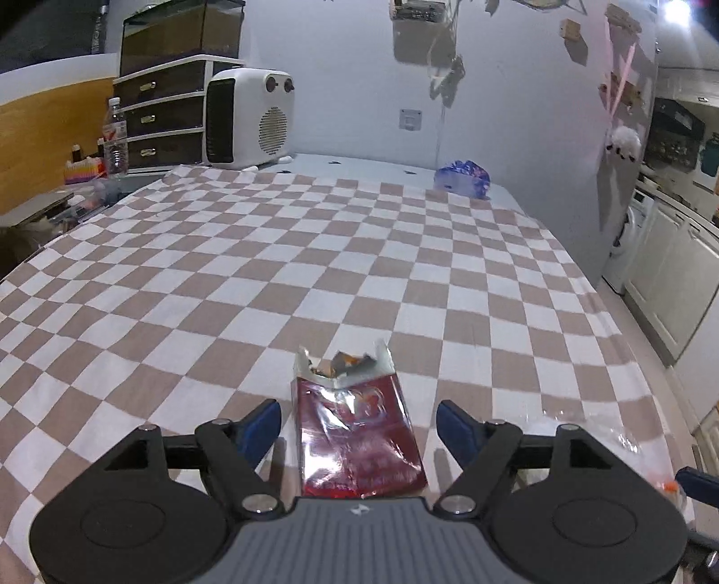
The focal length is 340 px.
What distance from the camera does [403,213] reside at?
1.525 feet

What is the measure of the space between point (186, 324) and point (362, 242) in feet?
0.70

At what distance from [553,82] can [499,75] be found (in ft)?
0.49

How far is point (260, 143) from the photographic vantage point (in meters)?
0.61

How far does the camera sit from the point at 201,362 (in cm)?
20.8

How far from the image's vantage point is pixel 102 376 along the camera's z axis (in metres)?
0.18

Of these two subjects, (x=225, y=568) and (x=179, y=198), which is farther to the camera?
(x=179, y=198)

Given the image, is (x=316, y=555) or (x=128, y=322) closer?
(x=316, y=555)

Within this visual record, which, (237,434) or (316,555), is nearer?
(316,555)

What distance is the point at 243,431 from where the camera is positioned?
107 millimetres

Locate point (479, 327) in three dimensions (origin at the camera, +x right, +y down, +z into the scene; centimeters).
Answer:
(10.0, -0.1, 26.6)

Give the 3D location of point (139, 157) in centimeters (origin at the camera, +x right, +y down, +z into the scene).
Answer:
(-58.1, -45.3, 66.4)

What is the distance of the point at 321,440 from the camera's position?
0.13m

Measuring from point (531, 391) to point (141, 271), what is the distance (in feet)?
1.22

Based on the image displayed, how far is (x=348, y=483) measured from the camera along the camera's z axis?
116 mm

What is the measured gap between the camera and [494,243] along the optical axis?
1.359 feet

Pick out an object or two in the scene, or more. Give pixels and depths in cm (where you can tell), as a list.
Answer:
- torn dark red foil wrapper [358,430]
- water bottle [114,134]
- checked tablecloth [269,268]: 31.0 cm
- white heater [249,118]: 54.6 cm

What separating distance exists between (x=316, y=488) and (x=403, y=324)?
6.46 inches
